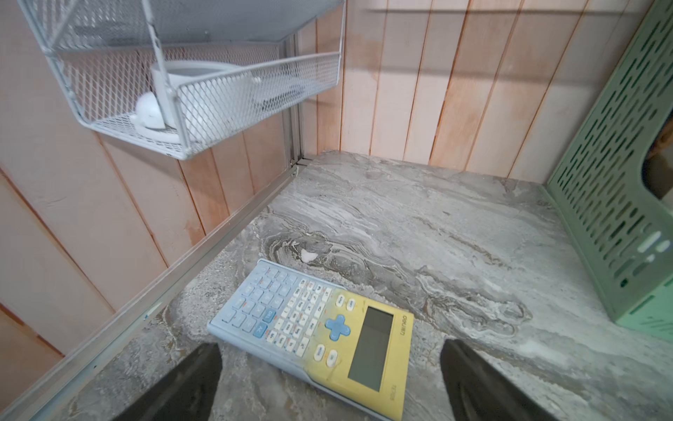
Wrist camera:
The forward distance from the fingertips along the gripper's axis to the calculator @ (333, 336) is 6.4 centimeters.
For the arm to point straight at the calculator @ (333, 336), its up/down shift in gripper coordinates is 7.7 centimeters down.
